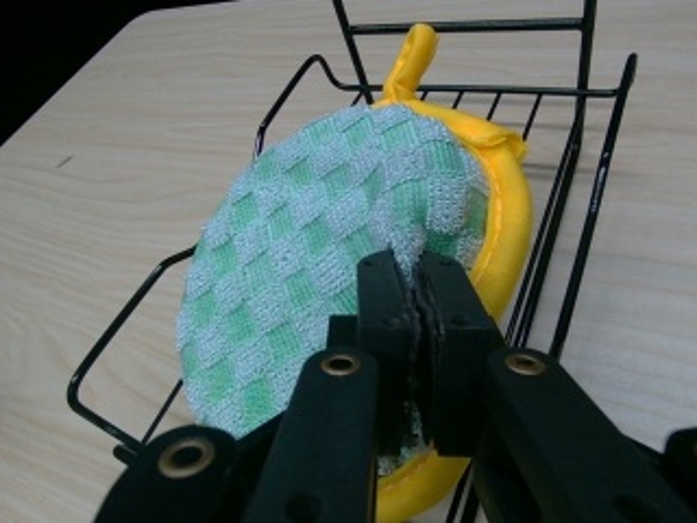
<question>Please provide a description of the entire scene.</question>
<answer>A black gripper is closed on a round, padded cloth item with a green and pale blue checked pattern, a yellow border and a yellow loop. The item is in front of a black wire rack that rests on a pale wood-grain surface. The upper left corner of the view is dark.</answer>
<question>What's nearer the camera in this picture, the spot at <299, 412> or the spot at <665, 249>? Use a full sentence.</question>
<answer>The spot at <299, 412> and the spot at <665, 249> differ in depth, and the closer of them is the spot at <299, 412>.</answer>
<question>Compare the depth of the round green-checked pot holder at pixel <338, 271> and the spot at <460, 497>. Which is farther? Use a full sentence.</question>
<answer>Of the round green-checked pot holder at pixel <338, 271> and the spot at <460, 497>, the one sitting further away is the spot at <460, 497>.</answer>
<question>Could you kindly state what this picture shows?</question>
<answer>The picture shows a black gripper grasping a round checked cloth pad with yellow trim at a black wire rack on a pale wood-grain surface.</answer>
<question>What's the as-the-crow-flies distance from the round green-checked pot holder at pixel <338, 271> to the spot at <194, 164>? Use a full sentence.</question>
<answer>The segment joining the round green-checked pot holder at pixel <338, 271> and the spot at <194, 164> has a length of 9.6 in.</answer>
